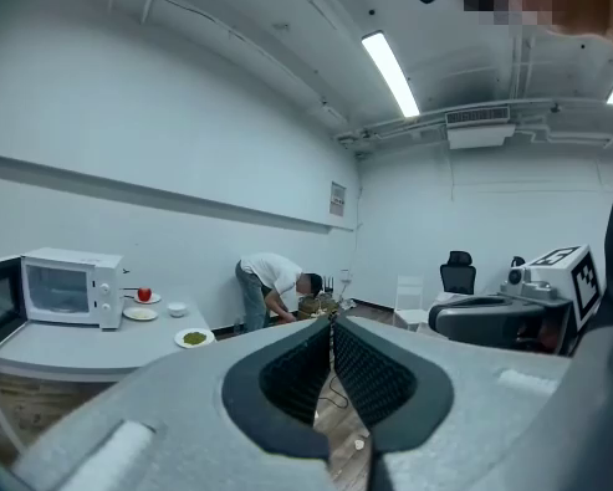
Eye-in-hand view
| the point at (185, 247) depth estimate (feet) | 5.7 |
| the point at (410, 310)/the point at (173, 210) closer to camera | point at (173, 210) |
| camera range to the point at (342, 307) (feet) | 10.8 |
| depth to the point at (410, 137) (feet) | 9.4 |
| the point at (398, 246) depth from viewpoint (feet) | 10.0 |
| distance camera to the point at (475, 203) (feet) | 7.2 |
